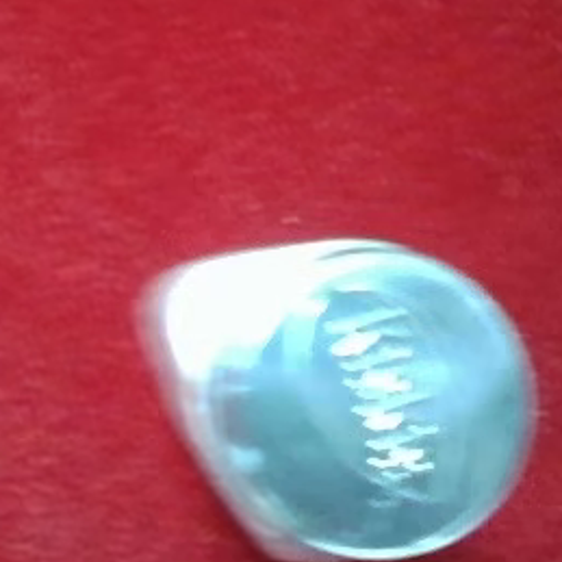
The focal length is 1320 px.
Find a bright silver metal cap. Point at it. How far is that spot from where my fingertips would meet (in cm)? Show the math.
Where the fingertips would meet: pixel (190, 458), depth: about 12.0 cm
Bright silver metal cap: pixel (348, 385), depth: about 13.4 cm
Ahead = object depth - fingertip depth = 13.4 - 12.0 = 1.4 cm
Right of the fingertips: about 1.6 cm
Down from the fingertips: about -0.4 cm
Straight-line distance = sqrt(ahead^2 + right^2 + down^2) = sqrt(1.4^2 + 1.6^2 + (-0.4)^2) = 2.2 cm
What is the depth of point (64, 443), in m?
0.213
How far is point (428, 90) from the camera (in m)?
0.228
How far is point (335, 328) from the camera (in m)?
0.135
